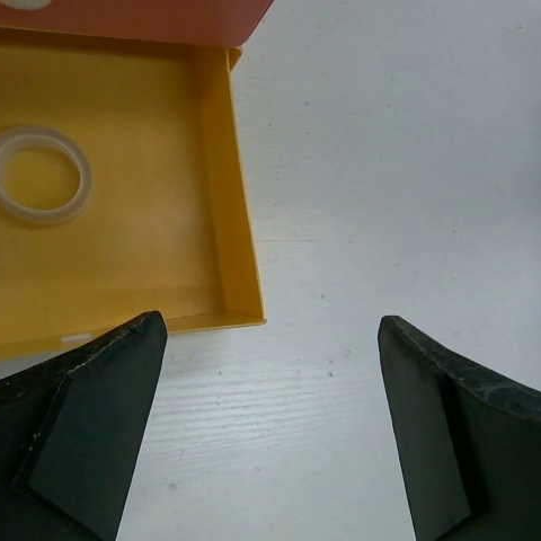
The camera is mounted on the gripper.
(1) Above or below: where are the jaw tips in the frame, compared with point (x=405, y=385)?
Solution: above
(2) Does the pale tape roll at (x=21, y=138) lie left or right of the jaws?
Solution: left
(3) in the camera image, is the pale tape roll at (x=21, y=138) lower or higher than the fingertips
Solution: higher
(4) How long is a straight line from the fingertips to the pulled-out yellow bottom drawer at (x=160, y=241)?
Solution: 14 cm
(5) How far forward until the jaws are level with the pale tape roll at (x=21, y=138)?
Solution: 13 cm
